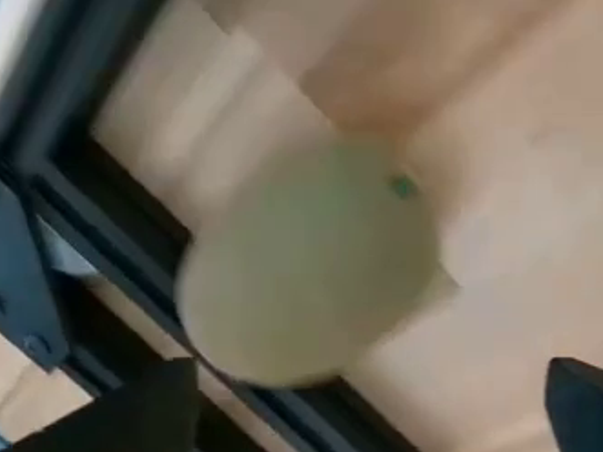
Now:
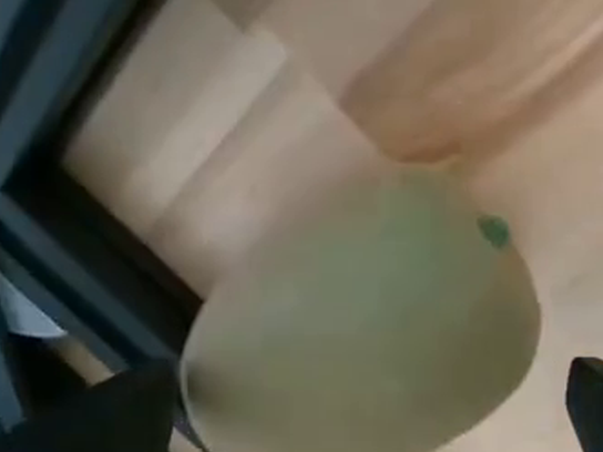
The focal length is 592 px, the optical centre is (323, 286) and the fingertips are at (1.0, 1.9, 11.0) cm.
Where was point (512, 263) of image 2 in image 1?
[418, 209]
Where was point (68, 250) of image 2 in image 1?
[97, 204]
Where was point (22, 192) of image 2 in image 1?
[63, 160]
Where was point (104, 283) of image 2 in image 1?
[125, 229]
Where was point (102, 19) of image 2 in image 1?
[120, 28]
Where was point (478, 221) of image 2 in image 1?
[389, 181]
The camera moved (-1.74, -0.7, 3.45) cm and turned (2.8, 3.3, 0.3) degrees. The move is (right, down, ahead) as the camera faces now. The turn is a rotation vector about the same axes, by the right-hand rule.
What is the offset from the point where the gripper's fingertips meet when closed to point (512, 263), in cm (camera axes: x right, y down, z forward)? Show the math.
In image 1: (418, 209)
Lens distortion: small
Corrected for the turn = (418, 209) rotated by (-2.8, -3.3, -0.3) degrees = (383, 238)
Disparity in x = 383 - 512 = -129 px
Pixels from centre = 383 - 323 = 60 px
Depth = (focal length * move right - pixels from centre * move ahead) / disparity = (592 * (-1.74) - 60 * 3.45) / (-129) = (-1030.08 - 207) / (-129) = -1237.08 / (-129) = 9.6 cm
Right of the camera = (x - centre x) * depth / focal length = (512 - 323) * 9.6 / 592 = 3.1 cm
Down from the camera = (y - centre y) * depth / focal length = (263 - 286) * 9.6 / 592 = -0.4 cm
Offset = (right, down, depth) - fingertips = (3.1, -0.4, 9.6) - (1.0, 1.9, 11.0) = (2.1, -2.3, -1.4) cm
Would the fingertips close on that exact spot? no
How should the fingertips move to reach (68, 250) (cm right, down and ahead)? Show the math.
In image 1: (97, 204)
Lens distortion: small
Corrected for the turn = (97, 204) rotated by (-2.8, -3.3, -0.3) degrees = (58, 233)
Disparity in y = 233 - 250 = -17 px
Pixels from centre = 233 - 286 = -53 px
Depth = (focal length * move down - pixels from centre * move ahead) / disparity = (592 * (-0.7) - (-53) * 3.45) / (-17) = (-414.4 - (-182.85)) / (-17) = -231.55 / (-17) = 13.6 cm
Right of the camera = (x - centre x) * depth / focal length = (68 - 323) * 13.6 / 592 = -5.9 cm
Down from the camera = (y - centre y) * depth / focal length = (250 - 286) * 13.6 / 592 = -0.8 cm
Offset = (right, down, depth) - fingertips = (-5.9, -0.8, 13.6) - (1.0, 1.9, 11.0) = (-6.9, -2.7, 2.6) cm
Would the fingertips close on that exact spot? no
